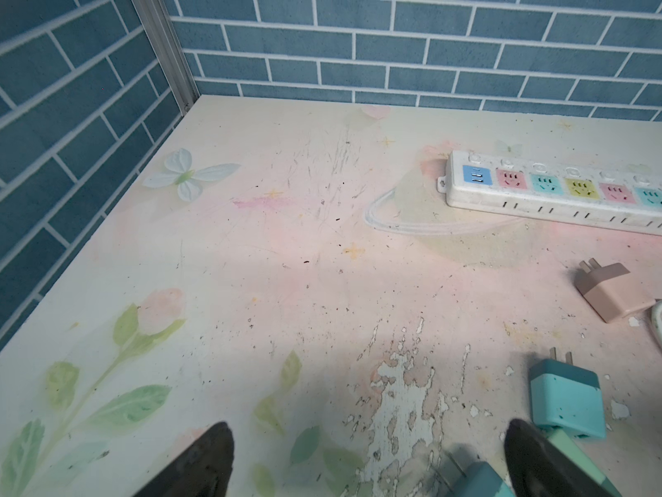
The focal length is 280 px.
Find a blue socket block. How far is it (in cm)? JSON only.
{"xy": [546, 183], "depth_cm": 33.5}
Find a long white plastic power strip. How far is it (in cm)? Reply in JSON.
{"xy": [502, 185], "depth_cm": 33.0}
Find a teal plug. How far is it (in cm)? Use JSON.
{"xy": [565, 387], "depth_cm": 20.4}
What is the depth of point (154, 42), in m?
0.45
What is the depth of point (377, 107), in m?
0.49
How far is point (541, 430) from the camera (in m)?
0.21
